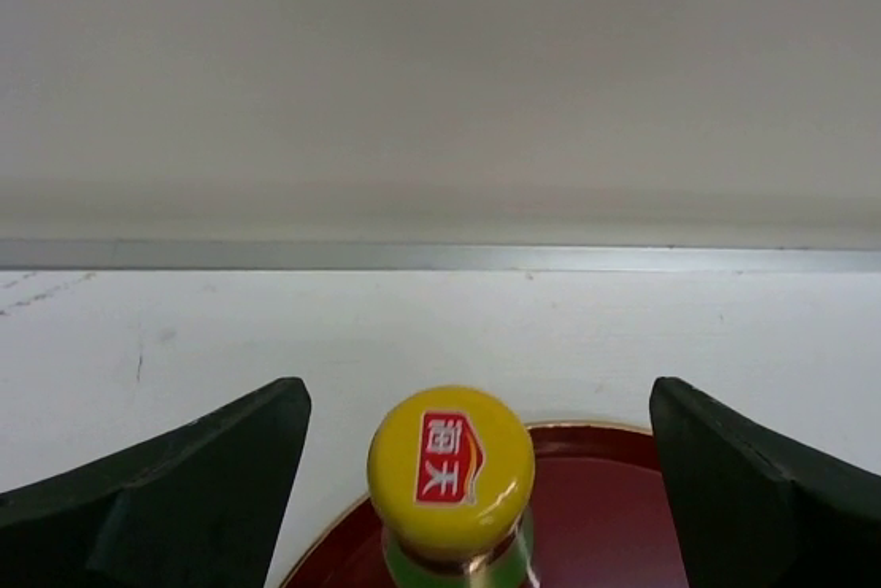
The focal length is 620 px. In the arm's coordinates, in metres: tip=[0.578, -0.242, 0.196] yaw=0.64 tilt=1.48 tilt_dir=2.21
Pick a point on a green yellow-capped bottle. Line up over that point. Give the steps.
Green yellow-capped bottle: pixel (453, 522)
Going straight down, the gripper lands at: (462, 564)
Offset right in the image ≈ -0.004 m
Offset up in the image ≈ -0.037 m, after correcting for the viewing angle (in raw pixels, the point is above the landing spot)
Image right, in the arm's axes = (cos(yaw), sin(yaw)) = (cos(0.64), sin(0.64)) = (0.802, 0.597)
Image up, in the arm's axes = (-sin(yaw), cos(yaw)) = (-0.597, 0.802)
Move = offset right · image right + offset up · image up = -0.004 · (0.802, 0.597) + (-0.037) · (-0.597, 0.802) = (0.019, -0.032) m
Goal = tip + move = (0.578, -0.242) + (0.019, -0.032) = (0.597, -0.274) m
Distance to move = √(0.019² + (-0.032)²) = 0.037 m
Lined up to begin with (within 0.02 m)? 0.037 ≥ 0.02, so no
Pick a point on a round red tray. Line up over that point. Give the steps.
Round red tray: pixel (635, 569)
Going straight down, the gripper lands at: (462, 564)
Offset right in the image ≈ 0.082 m
Offset up in the image ≈ -0.002 m
Image right, in the arm's axes = (cos(yaw), sin(yaw)) = (cos(0.64), sin(0.64)) = (0.802, 0.597)
Image up, in the arm's axes = (-sin(yaw), cos(yaw)) = (-0.597, 0.802)
Move = offset right · image right + offset up · image up = 0.082 · (0.802, 0.597) + (-0.002) · (-0.597, 0.802) = (0.067, 0.047) m
Goal = tip + move = (0.578, -0.242) + (0.067, 0.047) = (0.645, -0.195) m
Distance to move = √(0.067² + 0.047²) = 0.082 m
Lined up to begin with (within 0.02 m)? 0.082 ≥ 0.02, so no
